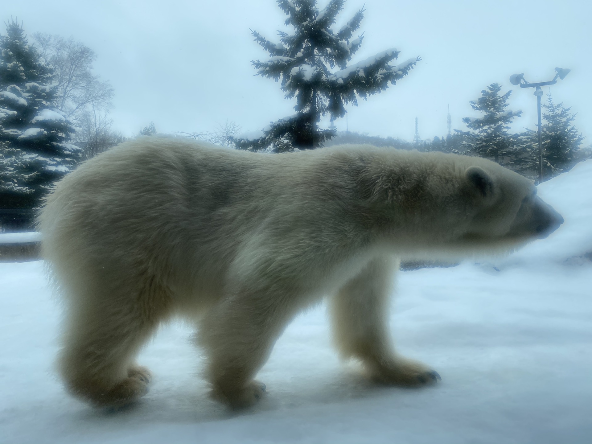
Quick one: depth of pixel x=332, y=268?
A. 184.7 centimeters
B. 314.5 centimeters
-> A
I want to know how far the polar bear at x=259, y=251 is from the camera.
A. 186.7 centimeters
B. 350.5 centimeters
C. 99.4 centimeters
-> A
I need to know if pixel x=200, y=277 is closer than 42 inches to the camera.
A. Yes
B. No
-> B
